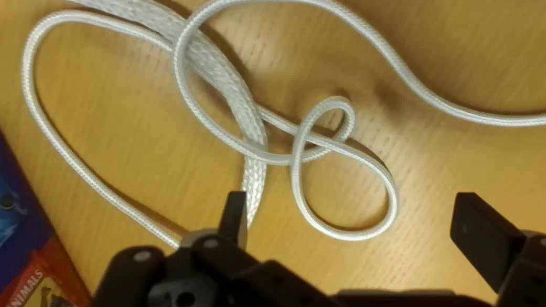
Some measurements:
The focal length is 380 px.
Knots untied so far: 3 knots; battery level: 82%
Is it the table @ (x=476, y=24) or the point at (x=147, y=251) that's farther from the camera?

The table @ (x=476, y=24).

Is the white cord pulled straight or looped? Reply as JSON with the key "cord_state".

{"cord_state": "looped"}

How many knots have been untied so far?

So far, 3 knots have been untied.

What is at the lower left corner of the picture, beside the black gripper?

It is a colourful printed item in blue and red, with some lettering on it.

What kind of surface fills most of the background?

It is a light brown, wood-grain surface like a tabletop.

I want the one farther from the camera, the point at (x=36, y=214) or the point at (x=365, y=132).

The point at (x=36, y=214).

